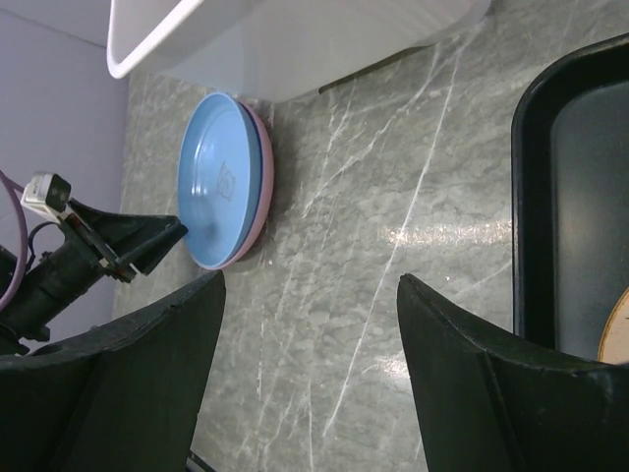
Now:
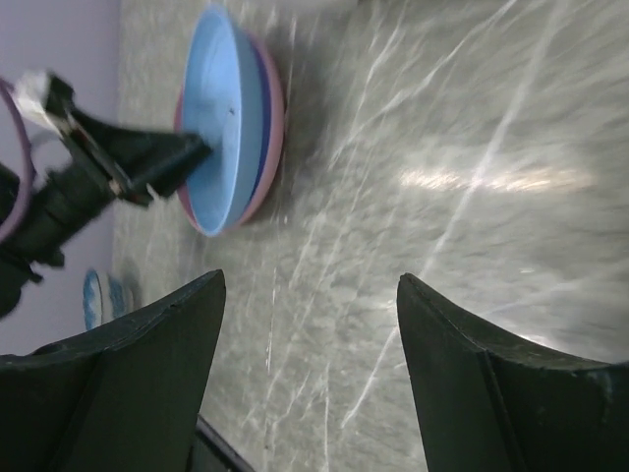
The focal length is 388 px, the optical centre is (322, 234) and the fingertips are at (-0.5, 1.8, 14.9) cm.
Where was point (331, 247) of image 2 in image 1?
[307, 280]
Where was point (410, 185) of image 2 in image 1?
[363, 224]
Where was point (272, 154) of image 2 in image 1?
[264, 202]
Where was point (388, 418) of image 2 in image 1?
[360, 418]
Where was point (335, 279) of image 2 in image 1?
[312, 306]
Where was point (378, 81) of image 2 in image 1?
[336, 148]
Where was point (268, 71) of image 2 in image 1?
[261, 136]
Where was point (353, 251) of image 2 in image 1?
[324, 281]
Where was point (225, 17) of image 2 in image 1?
[226, 94]
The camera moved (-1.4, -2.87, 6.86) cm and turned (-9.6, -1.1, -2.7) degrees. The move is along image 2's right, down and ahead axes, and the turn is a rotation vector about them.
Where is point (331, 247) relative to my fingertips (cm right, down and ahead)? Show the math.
Same point in image 1: (307, 280)
Lens distortion: small
Corrected for the turn = (307, 280) rotated by (9.6, 1.1, 2.7) degrees = (314, 214)
Parallax in y = 214 - 247 = -33 px
Pixels from centre = 214 - 234 = -20 px
Depth = (focal length * move down - pixels from centre * move ahead) / parallax = (388 * (-2.87) - (-20) * 6.86) / (-33) = (-1113.56 - (-137.2)) / (-33) = -976.36 / (-33) = 29.6 cm
Right of the camera = (x - centre x) * depth / focal length = (331 - 322) * 29.6 / 388 = 0.7 cm
Down from the camera = (y - centre y) * depth / focal length = (247 - 234) * 29.6 / 388 = 1.0 cm
Offset = (right, down, depth) - fingertips = (0.7, 1.0, 29.6) - (-0.5, 1.8, 14.9) = (1.2, -0.8, 14.7) cm
Between the fingers? no
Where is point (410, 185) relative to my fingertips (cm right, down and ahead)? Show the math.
Same point in image 1: (363, 224)
Lens distortion: small
Corrected for the turn = (363, 224) rotated by (9.6, 1.1, 2.7) degrees = (373, 160)
Parallax in x = 373 - 410 = -37 px
Pixels from centre = 373 - 322 = 51 px
Depth = (focal length * move right - pixels from centre * move ahead) / parallax = (388 * (-1.4) - 51 * 6.86) / (-37) = (-543.2 - 349.86) / (-37) = -893.06 / (-37) = 24.1 cm
Right of the camera = (x - centre x) * depth / focal length = (410 - 322) * 24.1 / 388 = 5.5 cm
Down from the camera = (y - centre y) * depth / focal length = (185 - 234) * 24.1 / 388 = -3.0 cm
Offset = (right, down, depth) - fingertips = (5.5, -3.0, 24.1) - (-0.5, 1.8, 14.9) = (6.0, -4.8, 9.2) cm
Between the fingers? no
